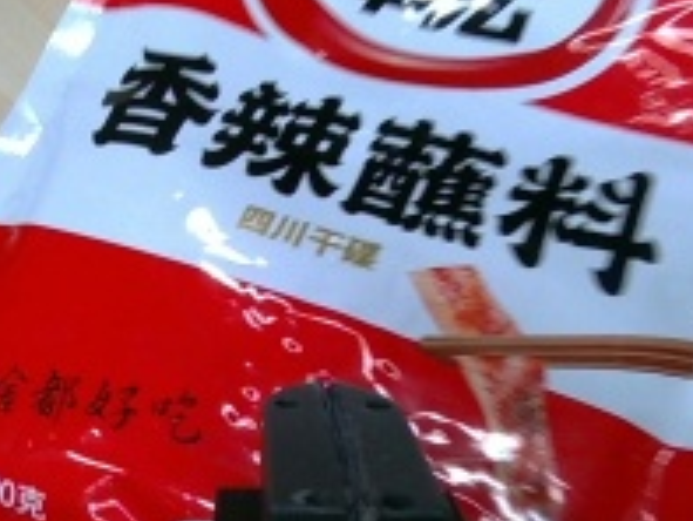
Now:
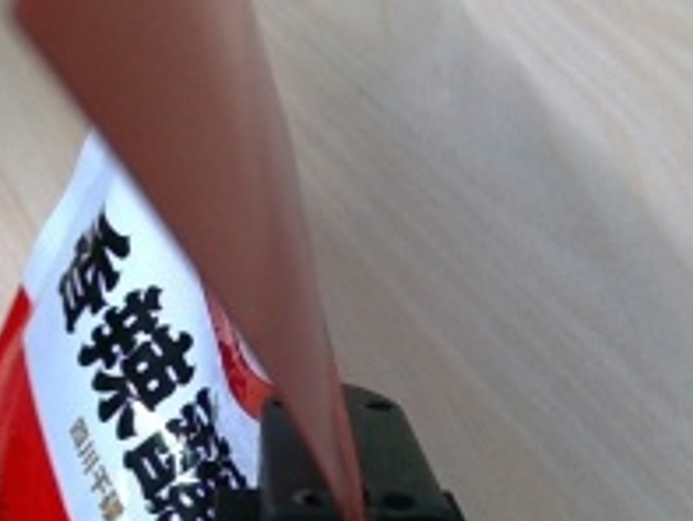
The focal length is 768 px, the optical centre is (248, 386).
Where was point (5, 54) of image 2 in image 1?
out of view
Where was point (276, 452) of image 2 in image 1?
on the gripper
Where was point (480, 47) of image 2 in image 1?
out of view
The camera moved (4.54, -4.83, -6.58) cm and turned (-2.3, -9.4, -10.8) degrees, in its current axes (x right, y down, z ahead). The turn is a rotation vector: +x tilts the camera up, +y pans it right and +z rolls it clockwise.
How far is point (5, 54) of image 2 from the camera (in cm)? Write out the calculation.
Match in image 1: out of view, so can't triangulate
Depth by eye: about 28.3 cm
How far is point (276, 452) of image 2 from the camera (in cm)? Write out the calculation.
Match in image 1: it moves with the camera, so can't triangulate
Depth by eye: about 8.9 cm
